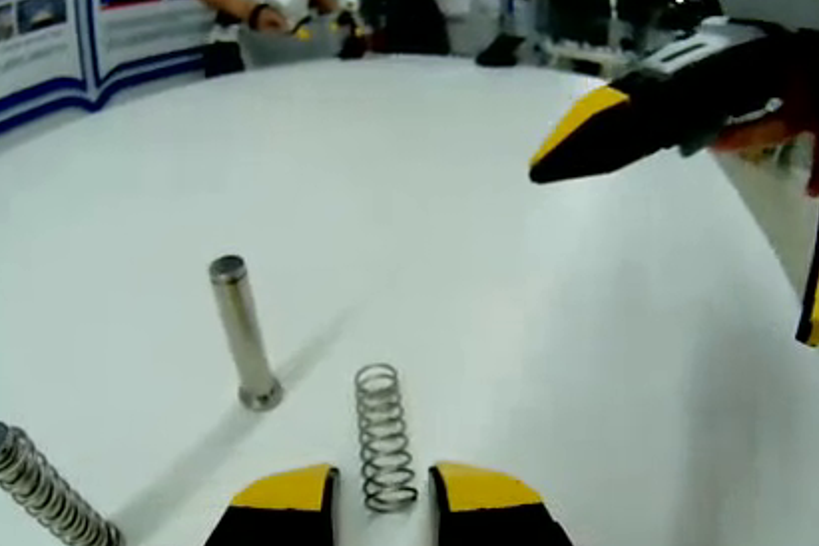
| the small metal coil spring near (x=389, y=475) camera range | 5 in |
